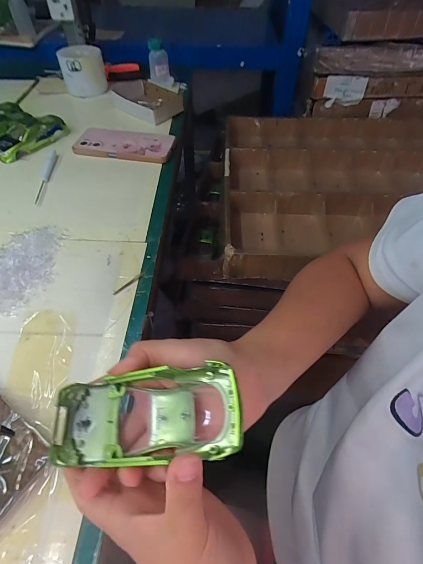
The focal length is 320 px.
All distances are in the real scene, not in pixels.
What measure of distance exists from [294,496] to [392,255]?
0.302 m

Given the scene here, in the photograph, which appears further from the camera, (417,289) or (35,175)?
(35,175)

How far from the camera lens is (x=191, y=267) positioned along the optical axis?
539 mm

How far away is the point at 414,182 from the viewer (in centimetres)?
68.5

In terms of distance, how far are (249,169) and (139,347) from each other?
54.4 centimetres

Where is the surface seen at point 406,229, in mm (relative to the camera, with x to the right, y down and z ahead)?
(178, -48, 296)

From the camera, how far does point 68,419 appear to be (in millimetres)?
230

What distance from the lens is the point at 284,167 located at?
2.173 ft

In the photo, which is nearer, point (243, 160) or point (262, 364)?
point (262, 364)

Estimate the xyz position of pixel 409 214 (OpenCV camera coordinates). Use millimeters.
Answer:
(187, -63, 307)

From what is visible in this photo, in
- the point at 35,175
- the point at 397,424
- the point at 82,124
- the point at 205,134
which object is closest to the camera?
the point at 397,424

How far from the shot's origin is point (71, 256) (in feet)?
1.288

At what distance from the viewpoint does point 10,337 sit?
320 mm

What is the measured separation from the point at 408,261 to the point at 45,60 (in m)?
0.820

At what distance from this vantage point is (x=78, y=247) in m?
0.401

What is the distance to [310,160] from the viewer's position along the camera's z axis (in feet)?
2.162

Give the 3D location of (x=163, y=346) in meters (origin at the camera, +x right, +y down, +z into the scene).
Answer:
(-0.033, 0.044, 0.223)

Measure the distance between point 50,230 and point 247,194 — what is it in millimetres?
314

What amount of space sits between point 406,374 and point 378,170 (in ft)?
1.802

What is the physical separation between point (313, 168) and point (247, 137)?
0.172 m

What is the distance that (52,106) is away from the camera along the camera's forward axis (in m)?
0.644

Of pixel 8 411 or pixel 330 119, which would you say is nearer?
pixel 8 411

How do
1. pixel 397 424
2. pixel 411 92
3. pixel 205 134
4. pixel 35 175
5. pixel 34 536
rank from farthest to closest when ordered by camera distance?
pixel 205 134
pixel 411 92
pixel 35 175
pixel 397 424
pixel 34 536
